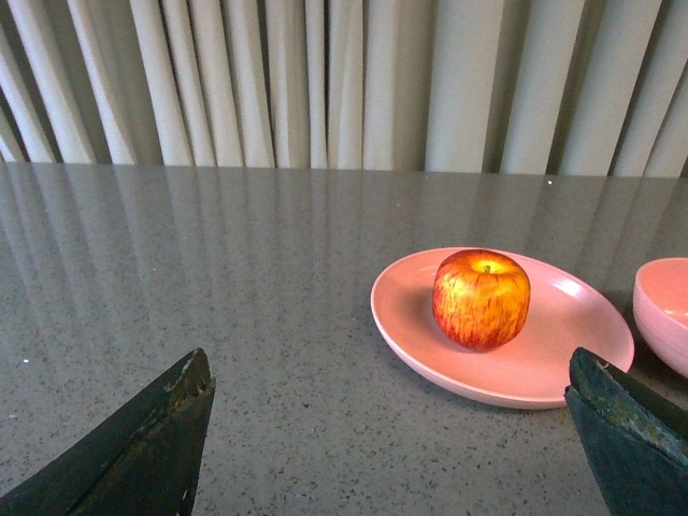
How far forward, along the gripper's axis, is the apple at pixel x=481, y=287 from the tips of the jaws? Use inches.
Around 6.6 inches
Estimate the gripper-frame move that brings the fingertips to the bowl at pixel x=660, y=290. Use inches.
10.0 inches right, 4.9 inches down, 8.5 inches forward
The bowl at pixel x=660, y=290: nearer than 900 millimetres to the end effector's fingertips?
Yes
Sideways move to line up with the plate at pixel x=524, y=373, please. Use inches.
4.8 inches right
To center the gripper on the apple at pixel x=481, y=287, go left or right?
Right
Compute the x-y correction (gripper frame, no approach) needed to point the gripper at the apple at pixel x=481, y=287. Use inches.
3.3 inches right, 3.6 inches down
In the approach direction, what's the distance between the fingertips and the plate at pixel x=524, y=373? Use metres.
Around 0.150 metres
